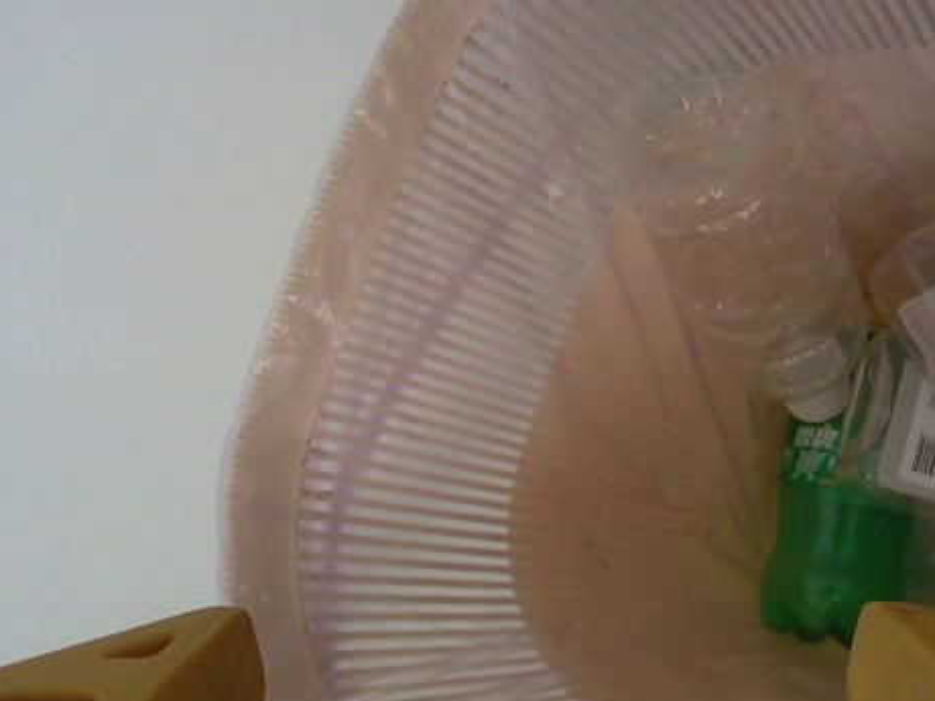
**Question:** Along the direction of approach, how far does the green bottle lie ahead of the tips? (Unit: cm)
**Answer:** 20.7

**Question:** What is the remaining forward travel for the fingers to reach the bin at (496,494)? (Unit: cm)
**Answer:** 17.3

**Question:** With respect to the gripper, is the green bottle located on the left or on the right?
**Answer:** right

**Question:** What lateral offset separates the bin from the gripper's fingertips? (Unit: cm)
**Answer:** left 2.0

